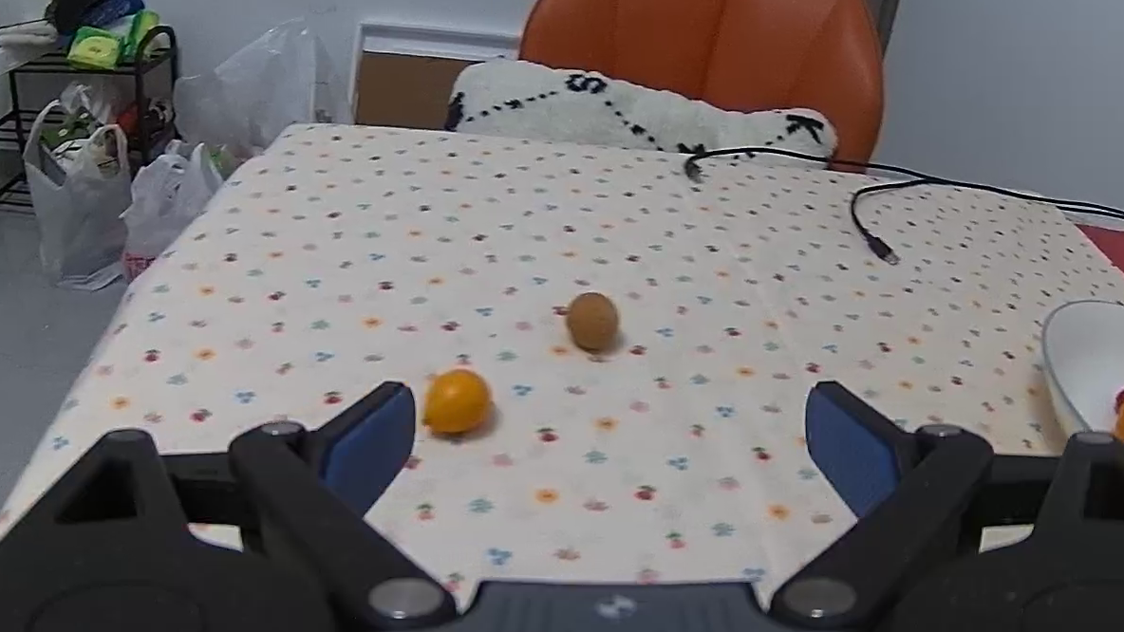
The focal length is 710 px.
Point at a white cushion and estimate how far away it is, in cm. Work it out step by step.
Position in the image: (641, 113)
Opposite edges: (452, 91), (837, 141)
Size in pixels = √((837 - 452)² + (141 - 91)²) = 388 px
Actual size ≈ 47.8 cm
Depth = focal length · actual size / size in pixels = 710 · 47.8 / 388 = 87.5 cm
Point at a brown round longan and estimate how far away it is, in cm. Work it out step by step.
Position in the image: (593, 320)
Opposite edges: (591, 292), (591, 354)
Size in pixels = 354 - 292 = 62 px
Actual size ≈ 2.9 cm
Depth = focal length · actual size / size in pixels = 710 · 2.9 / 62 = 33.2 cm
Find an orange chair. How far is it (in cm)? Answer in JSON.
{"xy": [706, 27], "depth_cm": 93.6}
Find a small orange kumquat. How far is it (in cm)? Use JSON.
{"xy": [457, 399], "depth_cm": 25.9}
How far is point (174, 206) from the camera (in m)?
1.241
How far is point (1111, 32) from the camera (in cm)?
102.2
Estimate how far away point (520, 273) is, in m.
0.376
